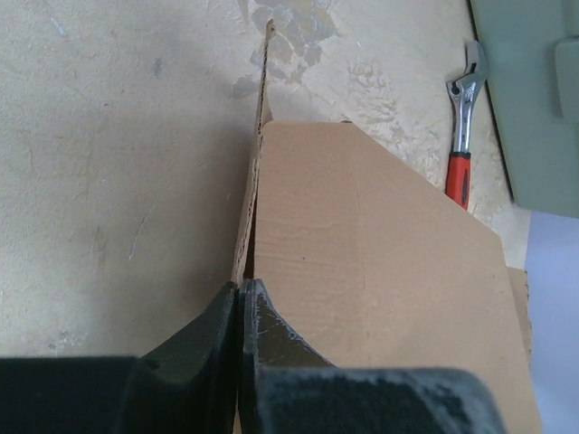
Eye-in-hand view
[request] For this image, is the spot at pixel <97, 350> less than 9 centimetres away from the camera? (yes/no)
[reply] no
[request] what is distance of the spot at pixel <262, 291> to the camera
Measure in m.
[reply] The depth is 0.136 metres.
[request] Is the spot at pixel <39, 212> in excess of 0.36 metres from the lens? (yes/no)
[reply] no
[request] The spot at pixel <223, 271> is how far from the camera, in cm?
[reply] About 26.9 centimetres.
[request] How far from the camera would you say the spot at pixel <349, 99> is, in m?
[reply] Depth: 0.335 metres.
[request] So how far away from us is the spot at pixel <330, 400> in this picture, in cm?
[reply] Roughly 3.2 centimetres.
